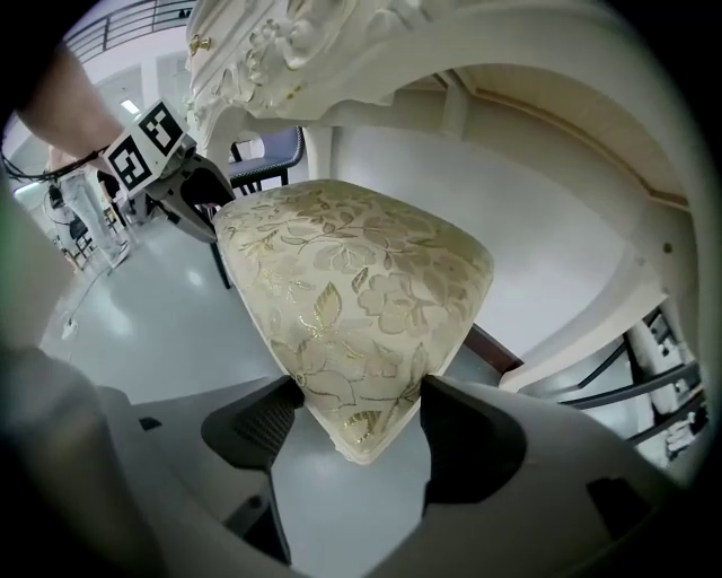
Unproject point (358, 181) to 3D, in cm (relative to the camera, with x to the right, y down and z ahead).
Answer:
(-0.4, -39.6, 54.5)

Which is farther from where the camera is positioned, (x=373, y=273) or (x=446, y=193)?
(x=446, y=193)

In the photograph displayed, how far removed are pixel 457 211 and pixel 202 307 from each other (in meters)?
0.95

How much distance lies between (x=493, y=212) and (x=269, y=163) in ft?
2.35

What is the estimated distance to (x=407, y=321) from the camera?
0.10 metres

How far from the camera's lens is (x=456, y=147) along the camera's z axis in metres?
0.30

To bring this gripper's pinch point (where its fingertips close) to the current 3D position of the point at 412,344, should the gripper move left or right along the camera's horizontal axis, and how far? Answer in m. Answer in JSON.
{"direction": "right", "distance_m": 0.036}

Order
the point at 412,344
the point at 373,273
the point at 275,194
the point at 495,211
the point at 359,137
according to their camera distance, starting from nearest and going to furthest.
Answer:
the point at 412,344, the point at 373,273, the point at 275,194, the point at 495,211, the point at 359,137

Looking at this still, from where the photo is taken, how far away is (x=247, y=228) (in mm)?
129

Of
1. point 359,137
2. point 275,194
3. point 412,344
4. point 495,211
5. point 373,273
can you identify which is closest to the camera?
point 412,344

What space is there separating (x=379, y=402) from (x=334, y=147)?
74.4 cm

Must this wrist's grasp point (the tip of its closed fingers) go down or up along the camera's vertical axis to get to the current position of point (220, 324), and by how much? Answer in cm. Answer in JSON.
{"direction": "down", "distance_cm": 6.4}

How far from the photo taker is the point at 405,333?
0.09 metres

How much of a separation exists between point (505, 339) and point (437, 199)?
0.49 m

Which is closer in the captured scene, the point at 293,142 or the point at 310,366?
the point at 310,366

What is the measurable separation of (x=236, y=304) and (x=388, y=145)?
75.7 cm

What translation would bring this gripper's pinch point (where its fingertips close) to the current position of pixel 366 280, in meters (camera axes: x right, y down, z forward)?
(0.011, -0.060, 0.001)

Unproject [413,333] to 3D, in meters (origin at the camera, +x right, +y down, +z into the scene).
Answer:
(0.031, 0.023, 0.093)

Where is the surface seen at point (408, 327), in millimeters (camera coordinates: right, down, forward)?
(28, 20, 94)

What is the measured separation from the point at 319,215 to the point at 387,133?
0.47 meters

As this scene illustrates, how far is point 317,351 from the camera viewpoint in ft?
0.27

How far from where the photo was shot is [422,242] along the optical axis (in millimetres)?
133

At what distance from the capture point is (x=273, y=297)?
98mm

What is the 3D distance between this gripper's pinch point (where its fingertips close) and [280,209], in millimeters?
154

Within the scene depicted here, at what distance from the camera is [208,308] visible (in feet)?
1.80

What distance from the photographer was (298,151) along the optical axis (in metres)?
0.49

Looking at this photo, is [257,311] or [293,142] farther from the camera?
[293,142]
